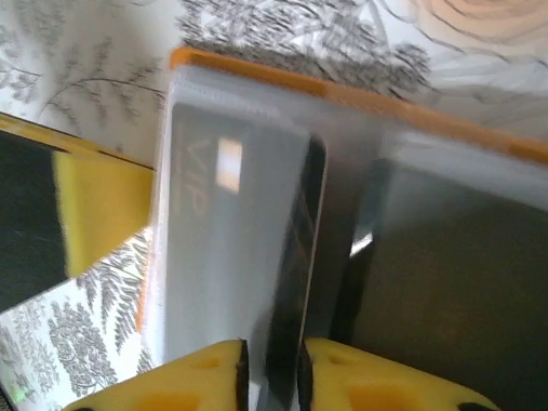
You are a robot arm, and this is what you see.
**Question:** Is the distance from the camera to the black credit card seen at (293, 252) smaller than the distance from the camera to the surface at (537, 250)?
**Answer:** no

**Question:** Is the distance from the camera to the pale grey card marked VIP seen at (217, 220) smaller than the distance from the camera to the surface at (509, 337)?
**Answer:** no

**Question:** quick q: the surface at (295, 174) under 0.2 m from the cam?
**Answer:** yes

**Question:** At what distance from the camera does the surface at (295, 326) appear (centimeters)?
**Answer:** 9.7 cm, roughly.

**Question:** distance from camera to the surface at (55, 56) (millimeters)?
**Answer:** Somewhere near 187 mm.

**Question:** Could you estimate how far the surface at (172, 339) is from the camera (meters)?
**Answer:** 0.133 m from the camera.

